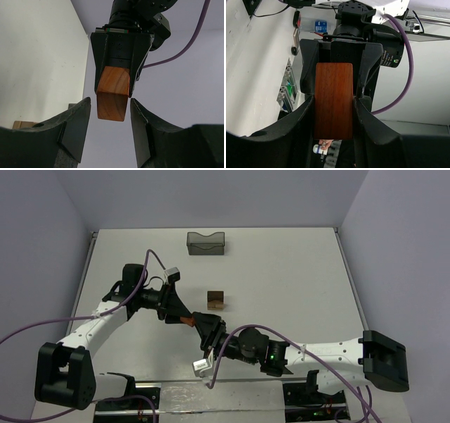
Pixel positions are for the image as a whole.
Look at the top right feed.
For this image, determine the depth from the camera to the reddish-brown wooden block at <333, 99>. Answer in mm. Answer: ~135 millimetres.
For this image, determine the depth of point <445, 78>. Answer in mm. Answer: ~1490 millimetres.
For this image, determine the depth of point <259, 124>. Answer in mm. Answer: ~656 millimetres.
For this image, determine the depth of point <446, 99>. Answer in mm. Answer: ~1857 millimetres.
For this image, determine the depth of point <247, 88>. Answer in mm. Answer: ~529 millimetres.
